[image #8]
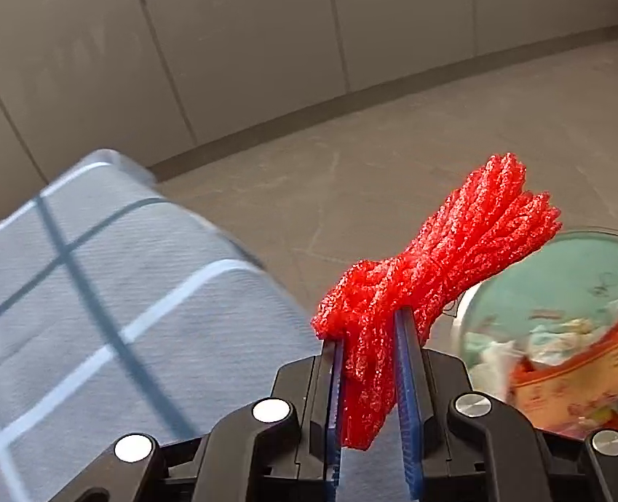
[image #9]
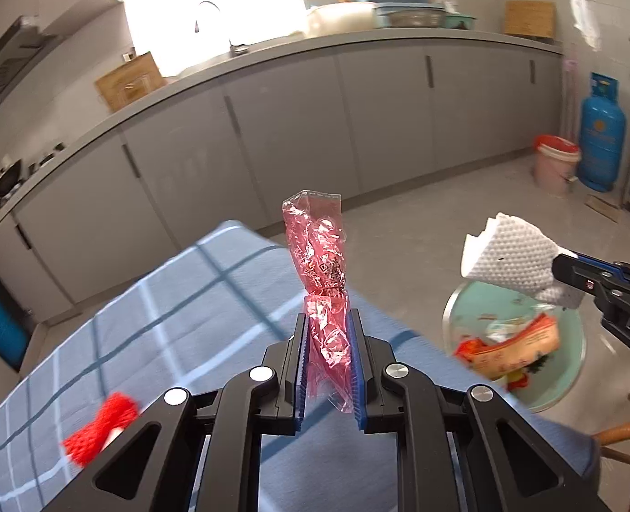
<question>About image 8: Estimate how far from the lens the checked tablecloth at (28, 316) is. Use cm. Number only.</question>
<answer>27</answer>
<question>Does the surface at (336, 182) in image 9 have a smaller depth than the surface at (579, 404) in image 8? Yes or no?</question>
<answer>no</answer>
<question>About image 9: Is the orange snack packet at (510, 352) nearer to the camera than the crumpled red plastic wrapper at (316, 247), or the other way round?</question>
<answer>crumpled red plastic wrapper</answer>
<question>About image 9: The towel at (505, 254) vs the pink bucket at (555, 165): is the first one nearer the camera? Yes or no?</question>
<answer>yes</answer>
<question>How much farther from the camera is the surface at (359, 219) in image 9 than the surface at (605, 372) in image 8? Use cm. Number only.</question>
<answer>93</answer>
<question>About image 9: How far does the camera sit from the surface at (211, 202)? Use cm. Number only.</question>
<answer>108</answer>
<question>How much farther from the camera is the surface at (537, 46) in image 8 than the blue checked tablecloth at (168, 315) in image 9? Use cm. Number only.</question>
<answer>91</answer>
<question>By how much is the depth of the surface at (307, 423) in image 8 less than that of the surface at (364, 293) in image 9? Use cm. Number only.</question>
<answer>84</answer>
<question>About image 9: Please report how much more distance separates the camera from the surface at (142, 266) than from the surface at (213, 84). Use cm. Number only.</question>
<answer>34</answer>
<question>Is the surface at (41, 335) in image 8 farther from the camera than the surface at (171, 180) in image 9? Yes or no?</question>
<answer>no</answer>
